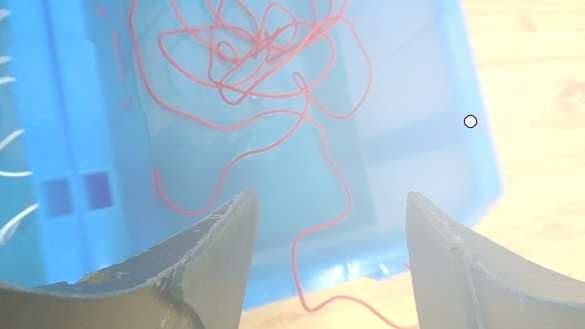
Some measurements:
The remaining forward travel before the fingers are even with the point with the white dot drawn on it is 0.03 m.
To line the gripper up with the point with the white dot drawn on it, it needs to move 0.06 m right.
